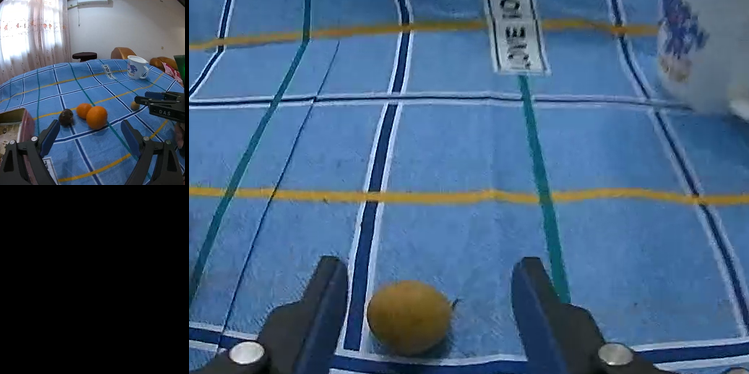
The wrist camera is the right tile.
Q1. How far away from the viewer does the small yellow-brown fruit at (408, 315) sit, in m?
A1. 0.135

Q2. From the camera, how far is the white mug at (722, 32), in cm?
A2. 19.2

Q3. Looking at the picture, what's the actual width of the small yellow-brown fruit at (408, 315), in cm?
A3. 2.8

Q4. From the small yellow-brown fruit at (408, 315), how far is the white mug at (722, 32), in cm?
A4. 20.8

